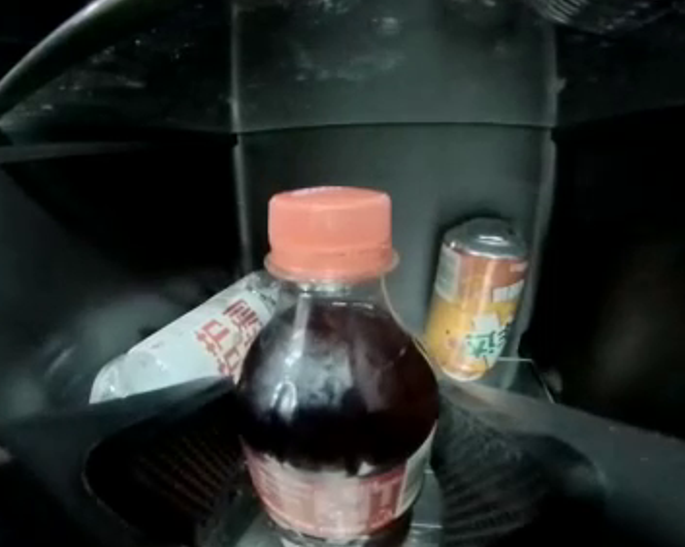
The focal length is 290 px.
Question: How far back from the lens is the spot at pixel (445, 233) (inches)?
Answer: 8.8in

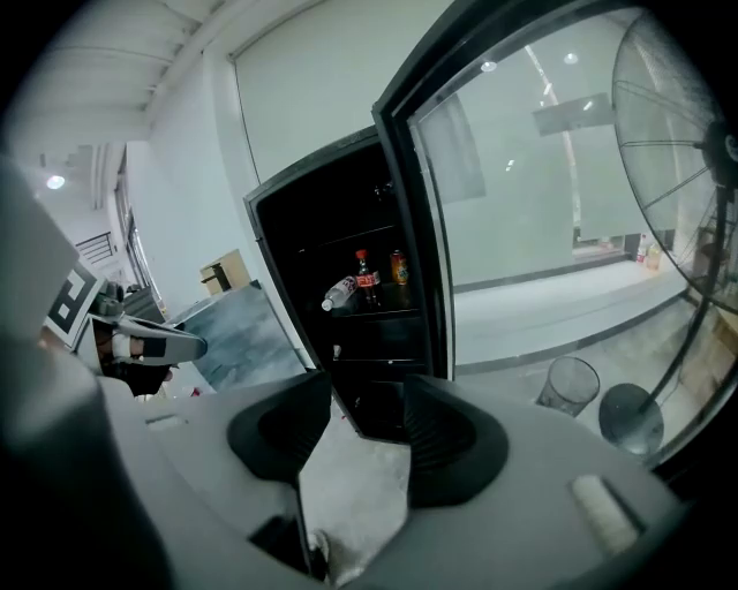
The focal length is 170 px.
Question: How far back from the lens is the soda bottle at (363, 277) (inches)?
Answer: 17.0in

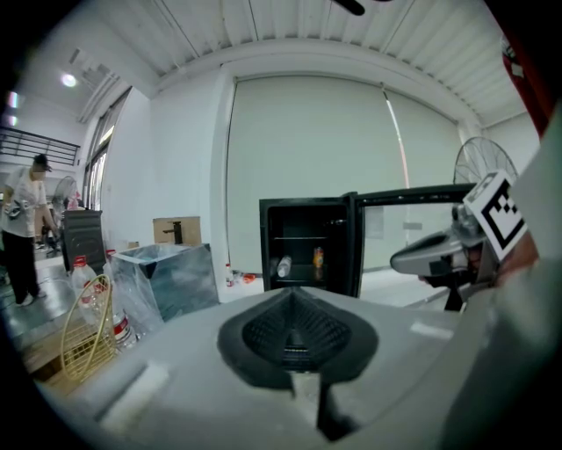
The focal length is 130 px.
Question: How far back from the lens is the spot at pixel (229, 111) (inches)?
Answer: 40.7in

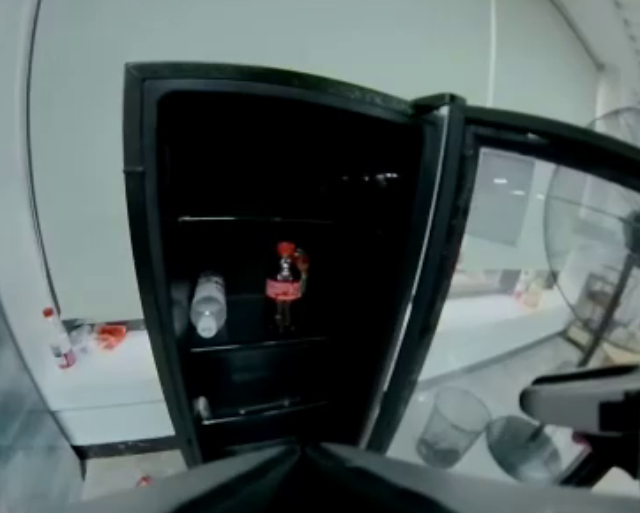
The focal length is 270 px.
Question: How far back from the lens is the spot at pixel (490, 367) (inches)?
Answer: 56.7in

